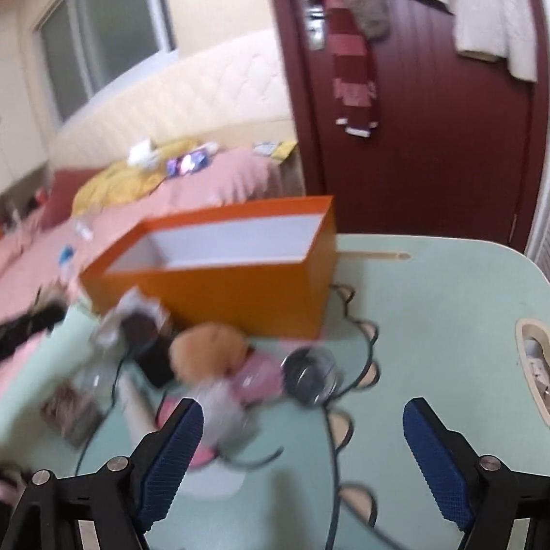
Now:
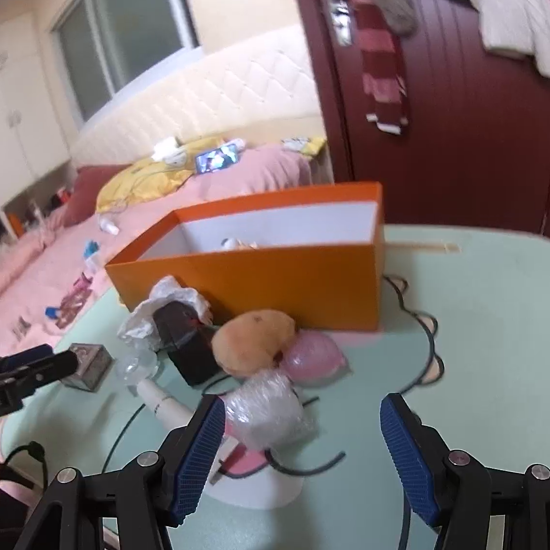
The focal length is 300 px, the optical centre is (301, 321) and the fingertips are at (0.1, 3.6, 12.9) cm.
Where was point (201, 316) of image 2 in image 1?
[162, 326]
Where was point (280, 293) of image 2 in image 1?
[231, 304]
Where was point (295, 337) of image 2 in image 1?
[243, 346]
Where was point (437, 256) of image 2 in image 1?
[388, 264]
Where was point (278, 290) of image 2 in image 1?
[229, 301]
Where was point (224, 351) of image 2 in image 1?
[180, 359]
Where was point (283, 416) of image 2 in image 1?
[229, 416]
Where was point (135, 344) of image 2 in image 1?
[103, 353]
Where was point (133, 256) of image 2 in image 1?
[104, 266]
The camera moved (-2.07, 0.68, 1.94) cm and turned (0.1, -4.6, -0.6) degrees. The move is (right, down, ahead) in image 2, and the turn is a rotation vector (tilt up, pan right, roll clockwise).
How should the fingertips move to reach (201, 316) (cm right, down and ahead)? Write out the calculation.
Same point in image 1: (162, 326)
Lens distortion: too large to triangulate
Estimated depth ≈ 20.2 cm
Right of the camera ≈ -7.0 cm
Down from the camera ≈ -0.3 cm
From the fingertips = (right, down, depth) - fingertips = (-7.0, -0.3, 20.2) - (0.1, 3.6, 12.9) = (-7.1, -3.9, 7.3) cm
Would closing now pinch that exact spot? no
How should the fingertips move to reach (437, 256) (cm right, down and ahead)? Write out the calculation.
Same point in image 1: (388, 264)
Lens distortion: too large to triangulate
Estimated depth ≈ 25.9 cm
Right of the camera ≈ 12.9 cm
Down from the camera ≈ -6.2 cm
From the fingertips = (right, down, depth) - fingertips = (12.9, -6.2, 25.9) - (0.1, 3.6, 12.9) = (12.8, -9.8, 13.0) cm
Would closing now pinch that exact spot? no
